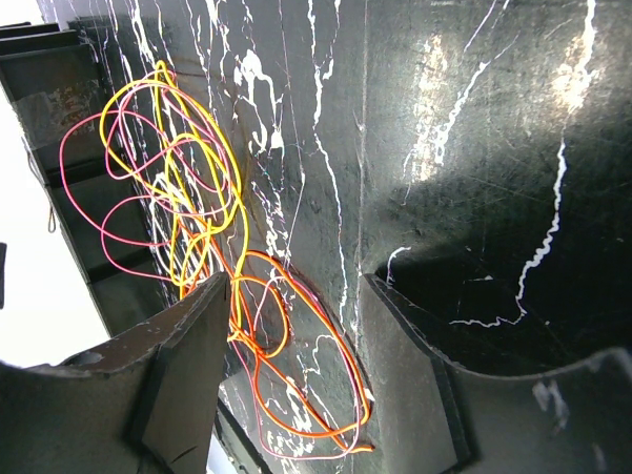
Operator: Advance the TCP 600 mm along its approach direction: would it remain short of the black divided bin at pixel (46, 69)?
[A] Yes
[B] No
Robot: B
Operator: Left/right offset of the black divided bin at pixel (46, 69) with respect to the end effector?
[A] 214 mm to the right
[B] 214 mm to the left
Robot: B
